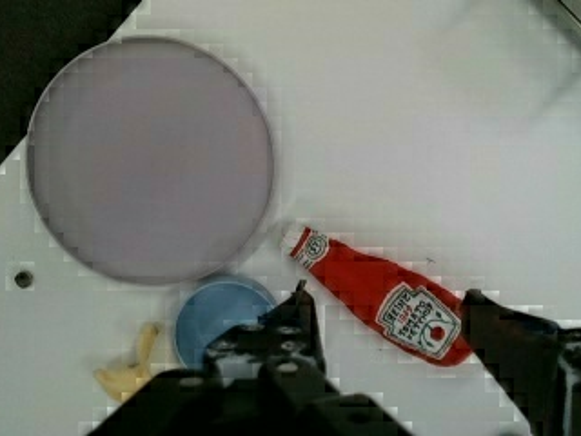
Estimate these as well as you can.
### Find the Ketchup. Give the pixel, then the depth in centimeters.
(384, 298), 54.9 cm

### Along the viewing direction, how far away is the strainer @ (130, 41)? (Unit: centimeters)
strainer not visible

